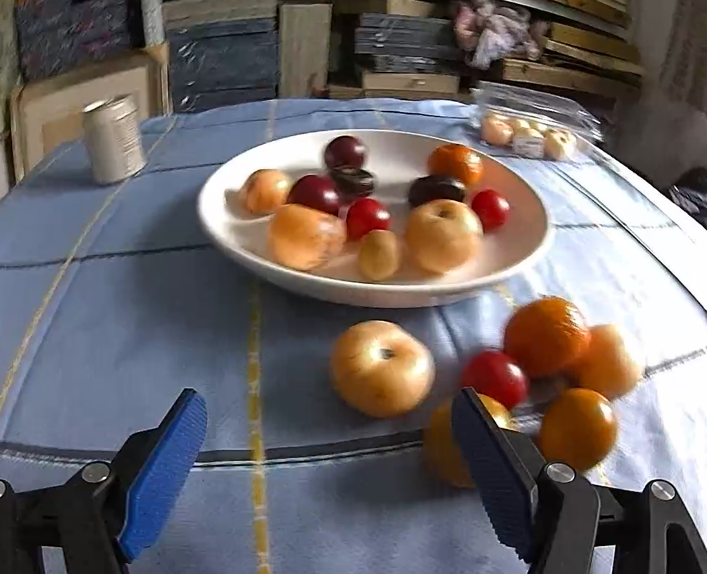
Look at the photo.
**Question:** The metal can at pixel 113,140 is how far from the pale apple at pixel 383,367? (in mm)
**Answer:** Around 362 millimeters

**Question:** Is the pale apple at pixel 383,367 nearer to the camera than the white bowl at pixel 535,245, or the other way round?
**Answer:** The pale apple

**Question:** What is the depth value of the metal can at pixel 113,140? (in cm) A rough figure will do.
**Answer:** Around 33 centimeters

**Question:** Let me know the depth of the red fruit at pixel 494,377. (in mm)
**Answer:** Around 160 millimeters

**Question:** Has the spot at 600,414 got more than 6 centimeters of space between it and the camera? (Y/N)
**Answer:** Y

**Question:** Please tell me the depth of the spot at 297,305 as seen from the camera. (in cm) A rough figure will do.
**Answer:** Around 23 centimeters

